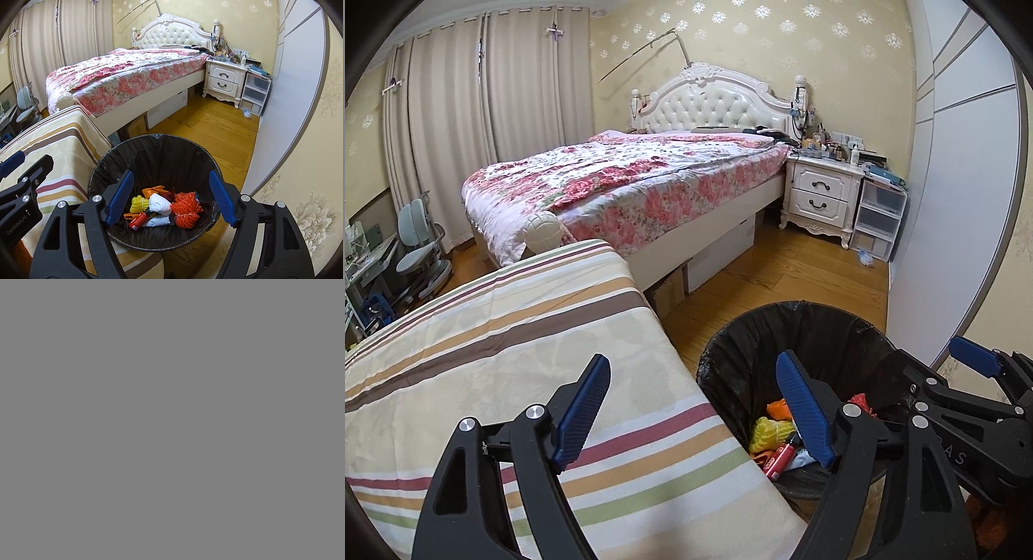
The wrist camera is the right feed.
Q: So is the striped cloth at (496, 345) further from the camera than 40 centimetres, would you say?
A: no
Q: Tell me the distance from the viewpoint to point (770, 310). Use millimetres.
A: 352
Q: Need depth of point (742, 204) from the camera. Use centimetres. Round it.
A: 129
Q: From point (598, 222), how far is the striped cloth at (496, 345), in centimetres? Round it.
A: 50
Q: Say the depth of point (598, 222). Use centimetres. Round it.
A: 65
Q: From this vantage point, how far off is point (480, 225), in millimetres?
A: 759
